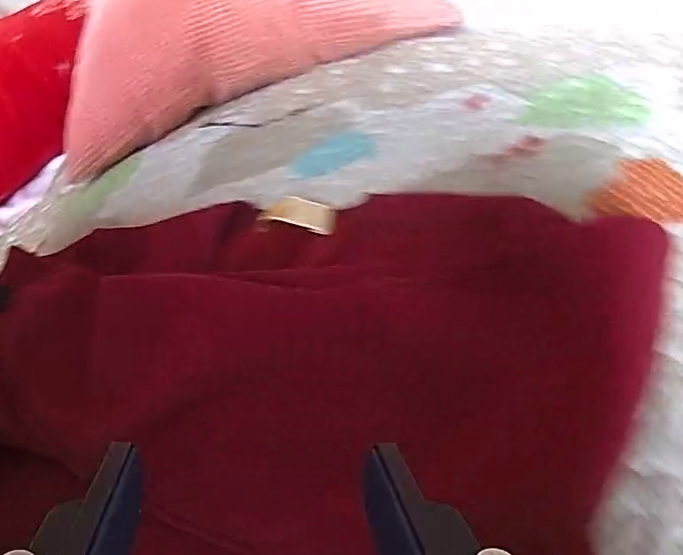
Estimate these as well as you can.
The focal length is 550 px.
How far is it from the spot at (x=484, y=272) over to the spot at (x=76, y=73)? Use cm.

48.4

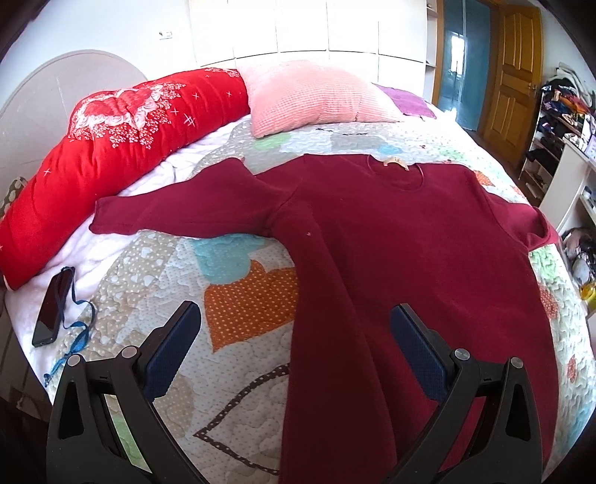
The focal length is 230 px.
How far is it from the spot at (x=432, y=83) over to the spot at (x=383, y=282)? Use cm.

277.4

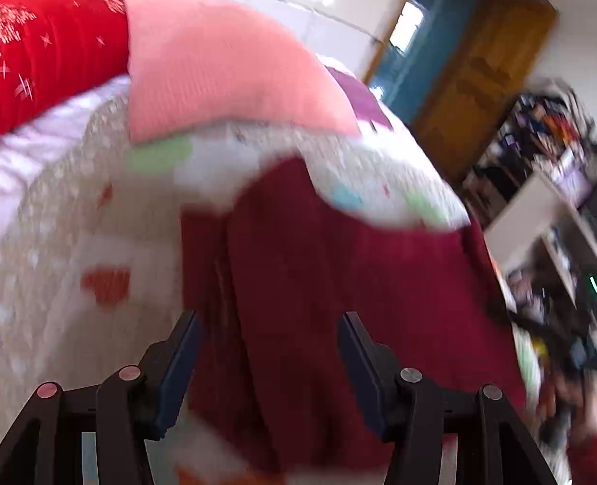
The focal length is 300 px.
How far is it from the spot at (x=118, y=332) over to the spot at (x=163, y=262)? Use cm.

7.5

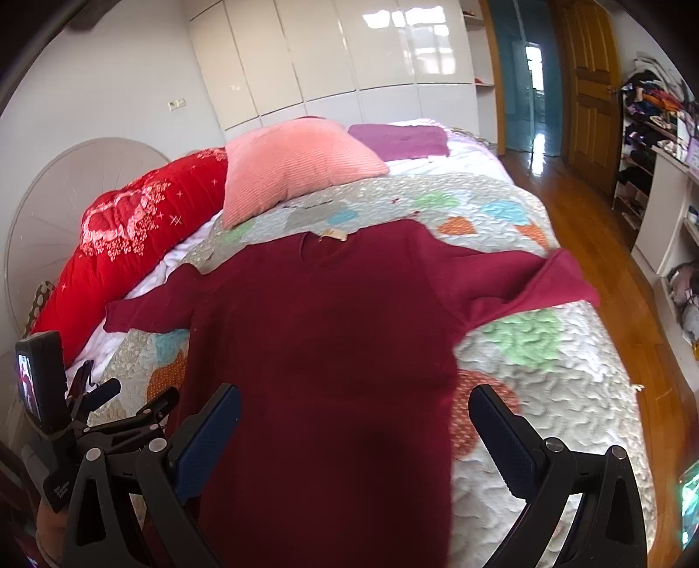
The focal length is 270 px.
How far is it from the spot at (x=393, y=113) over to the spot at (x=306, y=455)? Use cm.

209.6

